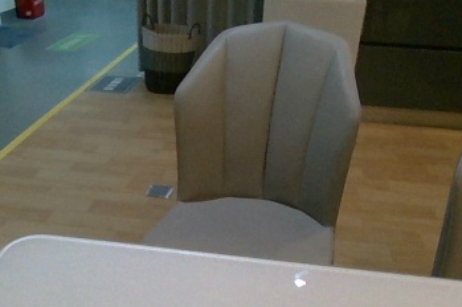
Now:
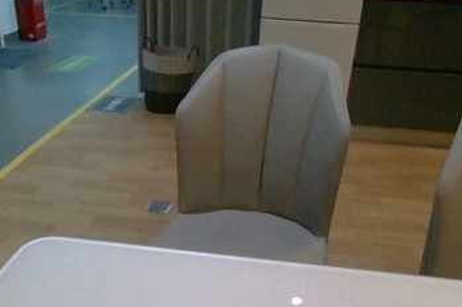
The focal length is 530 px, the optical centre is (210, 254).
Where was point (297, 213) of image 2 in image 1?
[302, 201]
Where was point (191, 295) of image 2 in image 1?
[188, 301]
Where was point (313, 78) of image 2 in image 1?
[320, 58]
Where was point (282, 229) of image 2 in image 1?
[287, 218]
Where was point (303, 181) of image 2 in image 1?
[309, 168]
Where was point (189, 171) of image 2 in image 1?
[189, 157]
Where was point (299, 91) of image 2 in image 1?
[306, 72]
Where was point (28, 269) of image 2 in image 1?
[11, 271]
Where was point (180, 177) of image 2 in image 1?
[180, 164]
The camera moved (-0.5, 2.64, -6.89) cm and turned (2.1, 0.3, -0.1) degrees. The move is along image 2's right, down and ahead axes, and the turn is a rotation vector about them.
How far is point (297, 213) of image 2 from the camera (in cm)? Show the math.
Same point in image 1: (302, 201)
Lens distortion: small
Without the rotation = (302, 201) rotated by (-2.1, -0.3, 0.1) degrees = (299, 221)
Parallax in y = 221 − 213 = 8 px, too small to triangulate
Estimated depth ≈ 154.2 cm
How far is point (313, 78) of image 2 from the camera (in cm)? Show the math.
Same point in image 1: (320, 58)
Lens distortion: small
Without the rotation = (320, 58) rotated by (-2.1, -0.3, 0.1) degrees = (316, 80)
Parallax in x = 316 − 313 = 3 px, too small to triangulate
Estimated depth ≈ 140.8 cm
